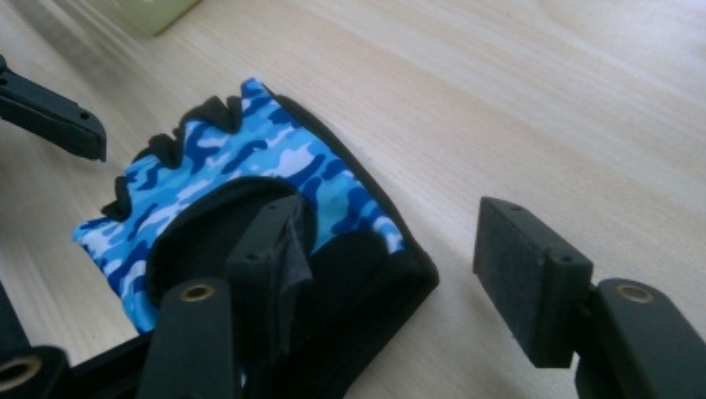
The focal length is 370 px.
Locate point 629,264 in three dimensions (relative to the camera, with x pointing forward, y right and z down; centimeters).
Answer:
(11.5, 8.7, 2.0)

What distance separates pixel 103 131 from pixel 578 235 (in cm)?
18.4

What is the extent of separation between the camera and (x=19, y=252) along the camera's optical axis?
6.59 inches

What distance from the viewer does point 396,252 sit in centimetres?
10.5

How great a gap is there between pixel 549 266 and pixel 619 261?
0.068 m

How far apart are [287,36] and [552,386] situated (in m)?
0.185

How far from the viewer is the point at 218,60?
0.193 meters

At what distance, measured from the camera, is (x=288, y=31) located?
0.192 metres

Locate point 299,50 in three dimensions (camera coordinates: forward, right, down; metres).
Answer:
(0.184, -0.027, -0.074)

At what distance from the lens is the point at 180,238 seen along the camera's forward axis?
0.333 feet

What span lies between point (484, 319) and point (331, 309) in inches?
2.12

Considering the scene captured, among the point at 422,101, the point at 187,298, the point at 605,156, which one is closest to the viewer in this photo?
the point at 187,298

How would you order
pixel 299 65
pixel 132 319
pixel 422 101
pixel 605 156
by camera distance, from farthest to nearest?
1. pixel 299 65
2. pixel 422 101
3. pixel 605 156
4. pixel 132 319

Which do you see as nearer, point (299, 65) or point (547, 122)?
point (547, 122)

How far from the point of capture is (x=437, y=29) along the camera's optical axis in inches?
6.76

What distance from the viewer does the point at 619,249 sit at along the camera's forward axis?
0.385 feet

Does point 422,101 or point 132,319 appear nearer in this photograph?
point 132,319

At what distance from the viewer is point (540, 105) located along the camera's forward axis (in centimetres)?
14.5

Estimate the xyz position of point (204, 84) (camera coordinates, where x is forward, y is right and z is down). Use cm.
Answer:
(18.8, -7.5, -5.8)

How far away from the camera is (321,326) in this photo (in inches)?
3.68

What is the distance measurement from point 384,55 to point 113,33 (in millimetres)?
170

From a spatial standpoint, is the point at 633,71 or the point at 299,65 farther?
the point at 299,65

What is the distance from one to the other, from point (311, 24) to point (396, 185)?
104mm
